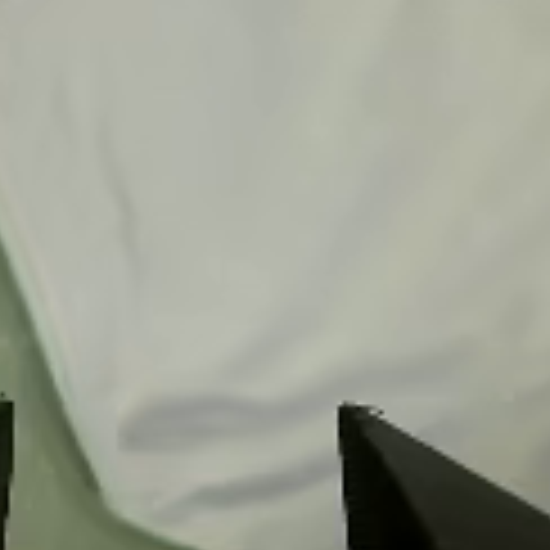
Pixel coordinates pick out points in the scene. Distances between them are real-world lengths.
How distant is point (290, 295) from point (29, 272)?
0.08 m

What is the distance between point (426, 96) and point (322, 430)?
0.385 ft

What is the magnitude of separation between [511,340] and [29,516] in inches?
6.69

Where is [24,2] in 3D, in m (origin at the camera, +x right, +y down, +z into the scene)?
(-0.055, -0.061, 0.237)

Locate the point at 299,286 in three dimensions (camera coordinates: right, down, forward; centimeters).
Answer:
(0.7, 0.3, 31.6)

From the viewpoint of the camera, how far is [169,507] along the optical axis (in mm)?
341

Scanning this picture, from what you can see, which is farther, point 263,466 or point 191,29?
point 263,466

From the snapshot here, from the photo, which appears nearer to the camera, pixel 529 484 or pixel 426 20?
pixel 426 20

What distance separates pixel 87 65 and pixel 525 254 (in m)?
0.17

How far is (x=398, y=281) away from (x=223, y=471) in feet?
0.27

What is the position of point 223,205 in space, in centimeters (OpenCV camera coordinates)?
(-1.4, -1.9, 28.8)

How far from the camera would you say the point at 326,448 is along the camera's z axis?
0.36 metres

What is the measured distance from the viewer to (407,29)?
280 millimetres

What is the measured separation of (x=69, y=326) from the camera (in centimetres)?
28.7

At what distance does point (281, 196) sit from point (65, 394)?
0.08 metres

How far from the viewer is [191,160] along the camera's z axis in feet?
0.91

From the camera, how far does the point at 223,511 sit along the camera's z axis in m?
0.35

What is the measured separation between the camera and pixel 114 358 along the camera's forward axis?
300 mm

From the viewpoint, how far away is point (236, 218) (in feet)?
0.96

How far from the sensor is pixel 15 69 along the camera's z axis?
244 millimetres
